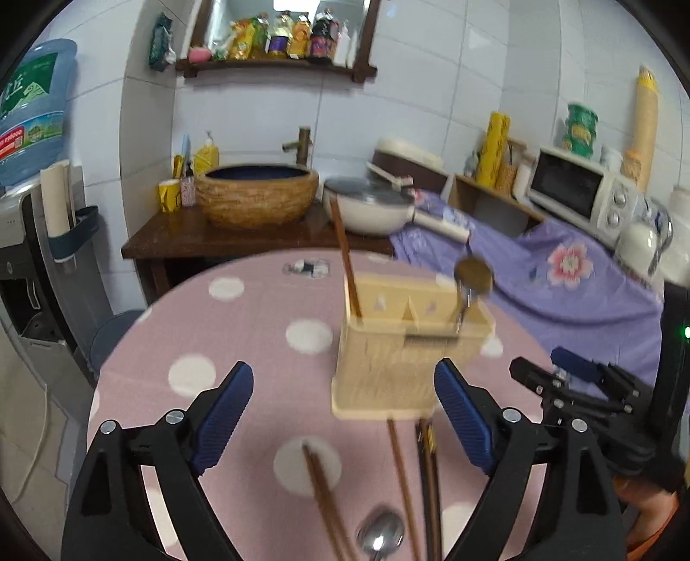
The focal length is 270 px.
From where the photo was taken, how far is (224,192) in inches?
23.03

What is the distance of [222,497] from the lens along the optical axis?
182 millimetres

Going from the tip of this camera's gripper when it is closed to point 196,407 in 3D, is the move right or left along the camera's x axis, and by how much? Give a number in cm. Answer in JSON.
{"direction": "left", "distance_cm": 5.0}

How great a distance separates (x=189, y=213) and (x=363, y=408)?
832 mm

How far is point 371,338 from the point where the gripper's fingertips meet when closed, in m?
0.08

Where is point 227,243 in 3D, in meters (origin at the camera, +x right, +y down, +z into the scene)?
(-0.295, -0.119, 0.618)

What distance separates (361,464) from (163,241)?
0.69 meters

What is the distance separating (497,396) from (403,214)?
54.1 centimetres

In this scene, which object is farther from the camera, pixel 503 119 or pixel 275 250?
pixel 503 119

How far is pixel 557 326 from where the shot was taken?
1.814 ft

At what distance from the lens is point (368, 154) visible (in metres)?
1.01

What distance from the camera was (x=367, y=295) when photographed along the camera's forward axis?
0.27 meters

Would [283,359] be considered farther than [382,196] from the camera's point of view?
No

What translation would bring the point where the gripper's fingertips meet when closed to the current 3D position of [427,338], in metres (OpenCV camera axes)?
(0.070, 0.006, 0.084)

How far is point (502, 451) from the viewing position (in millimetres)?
57

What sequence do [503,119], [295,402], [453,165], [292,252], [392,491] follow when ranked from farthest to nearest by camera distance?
[453,165], [503,119], [292,252], [295,402], [392,491]

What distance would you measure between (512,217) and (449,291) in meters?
1.02

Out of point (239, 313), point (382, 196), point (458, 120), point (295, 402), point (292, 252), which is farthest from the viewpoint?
point (458, 120)

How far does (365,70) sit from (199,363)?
1.07 metres

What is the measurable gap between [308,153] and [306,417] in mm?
973

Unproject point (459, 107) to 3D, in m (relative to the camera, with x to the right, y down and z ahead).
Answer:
(0.540, -0.855, 0.936)

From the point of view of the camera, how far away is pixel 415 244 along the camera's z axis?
76.5 cm

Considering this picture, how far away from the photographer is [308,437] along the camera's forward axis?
262mm

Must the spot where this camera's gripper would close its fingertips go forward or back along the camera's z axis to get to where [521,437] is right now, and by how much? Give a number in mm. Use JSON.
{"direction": "back", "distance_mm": 74}

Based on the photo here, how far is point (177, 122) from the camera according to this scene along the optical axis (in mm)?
727

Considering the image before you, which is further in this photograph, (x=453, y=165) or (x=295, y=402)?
(x=453, y=165)

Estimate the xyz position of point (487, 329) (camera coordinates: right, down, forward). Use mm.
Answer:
(133, 36, 220)
